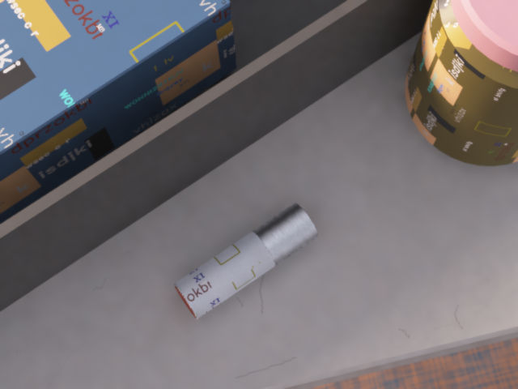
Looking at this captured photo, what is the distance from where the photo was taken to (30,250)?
0.37 metres

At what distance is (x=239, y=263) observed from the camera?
0.40 meters

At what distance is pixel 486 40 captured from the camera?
1.111 feet

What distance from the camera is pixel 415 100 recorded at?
421mm

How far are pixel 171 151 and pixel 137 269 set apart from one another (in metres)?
0.07

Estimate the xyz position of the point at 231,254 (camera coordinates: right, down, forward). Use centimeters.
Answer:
(-1.2, 2.6, 40.2)

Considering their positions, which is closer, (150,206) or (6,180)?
(6,180)

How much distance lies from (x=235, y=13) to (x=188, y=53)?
7.1 centimetres

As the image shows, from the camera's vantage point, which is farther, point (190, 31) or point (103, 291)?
point (103, 291)

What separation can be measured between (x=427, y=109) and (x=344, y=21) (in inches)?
2.36

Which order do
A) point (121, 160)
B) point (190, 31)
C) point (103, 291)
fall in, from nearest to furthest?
point (121, 160) < point (190, 31) < point (103, 291)

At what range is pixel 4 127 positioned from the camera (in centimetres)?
36.6

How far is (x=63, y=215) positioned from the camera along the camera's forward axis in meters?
0.36

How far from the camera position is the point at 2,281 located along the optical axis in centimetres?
38.2

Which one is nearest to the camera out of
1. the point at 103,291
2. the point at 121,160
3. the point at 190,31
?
the point at 121,160

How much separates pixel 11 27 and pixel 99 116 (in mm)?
50

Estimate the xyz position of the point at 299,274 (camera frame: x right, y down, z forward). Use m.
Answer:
(0.018, 0.036, 0.417)

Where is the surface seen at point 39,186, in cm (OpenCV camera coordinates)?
(-9.7, -0.3, 41.0)

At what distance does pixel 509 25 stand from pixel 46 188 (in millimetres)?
210

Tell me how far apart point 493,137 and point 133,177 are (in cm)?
15.3

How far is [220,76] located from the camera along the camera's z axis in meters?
0.43

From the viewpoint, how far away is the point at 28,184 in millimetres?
401
